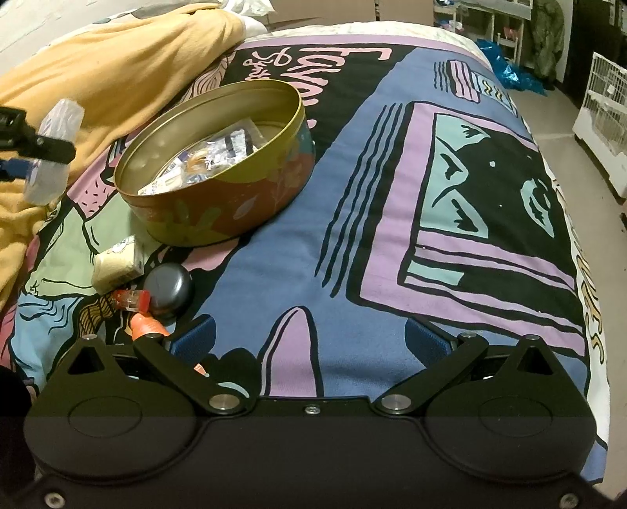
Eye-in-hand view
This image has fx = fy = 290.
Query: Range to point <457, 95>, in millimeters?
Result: 393 millimeters
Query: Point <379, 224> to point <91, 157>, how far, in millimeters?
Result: 569 millimeters
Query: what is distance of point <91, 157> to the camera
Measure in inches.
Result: 17.8 inches
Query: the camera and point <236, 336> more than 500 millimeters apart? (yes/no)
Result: no
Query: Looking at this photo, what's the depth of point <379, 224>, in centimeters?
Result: 27.3 centimeters
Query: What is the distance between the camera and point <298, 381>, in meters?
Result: 0.196 meters
